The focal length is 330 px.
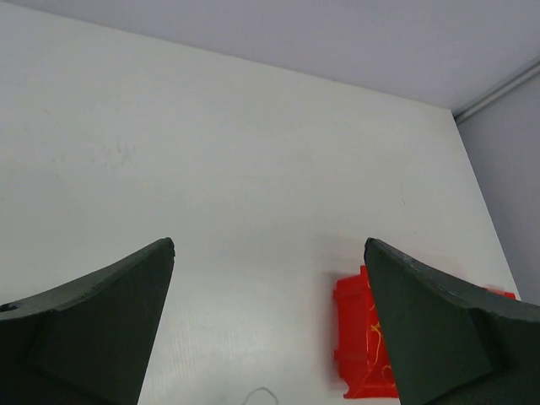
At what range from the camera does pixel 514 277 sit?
2.557 feet

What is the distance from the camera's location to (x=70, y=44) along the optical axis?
1.627 ft

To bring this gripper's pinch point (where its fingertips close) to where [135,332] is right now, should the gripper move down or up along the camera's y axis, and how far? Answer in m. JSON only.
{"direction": "down", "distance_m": 0.024}

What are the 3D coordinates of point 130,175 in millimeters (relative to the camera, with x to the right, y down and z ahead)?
(-198, -45, 463)

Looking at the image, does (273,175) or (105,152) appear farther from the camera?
(273,175)

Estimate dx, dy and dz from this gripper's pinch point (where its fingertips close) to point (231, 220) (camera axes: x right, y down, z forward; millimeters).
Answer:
(-60, 3, 356)

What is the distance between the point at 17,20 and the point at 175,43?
0.226 metres

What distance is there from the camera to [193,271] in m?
0.453

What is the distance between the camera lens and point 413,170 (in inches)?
29.19

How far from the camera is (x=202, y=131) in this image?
1.773 feet

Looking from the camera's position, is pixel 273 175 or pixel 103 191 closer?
pixel 103 191

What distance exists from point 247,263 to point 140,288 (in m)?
0.384

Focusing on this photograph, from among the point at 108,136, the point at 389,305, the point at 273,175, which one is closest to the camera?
the point at 389,305

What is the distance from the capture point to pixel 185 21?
1.801ft

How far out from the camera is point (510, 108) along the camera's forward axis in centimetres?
82.4

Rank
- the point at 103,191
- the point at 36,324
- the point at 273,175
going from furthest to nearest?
1. the point at 273,175
2. the point at 103,191
3. the point at 36,324

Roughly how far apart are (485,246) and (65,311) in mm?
874

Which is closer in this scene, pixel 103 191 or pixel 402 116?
pixel 103 191

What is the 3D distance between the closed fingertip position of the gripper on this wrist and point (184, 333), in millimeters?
325

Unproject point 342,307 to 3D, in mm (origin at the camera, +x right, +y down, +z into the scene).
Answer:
(110, 156, 516)

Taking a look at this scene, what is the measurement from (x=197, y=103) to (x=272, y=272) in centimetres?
30.6

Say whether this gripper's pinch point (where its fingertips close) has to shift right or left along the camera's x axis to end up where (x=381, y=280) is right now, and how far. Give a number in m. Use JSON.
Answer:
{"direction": "right", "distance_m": 0.044}

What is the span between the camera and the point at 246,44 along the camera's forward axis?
61.3cm

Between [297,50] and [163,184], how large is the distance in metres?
0.380

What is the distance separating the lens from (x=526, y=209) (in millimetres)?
789

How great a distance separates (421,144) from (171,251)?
0.779 metres

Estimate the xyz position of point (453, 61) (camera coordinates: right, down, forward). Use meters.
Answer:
(0.406, -0.327, 0.732)
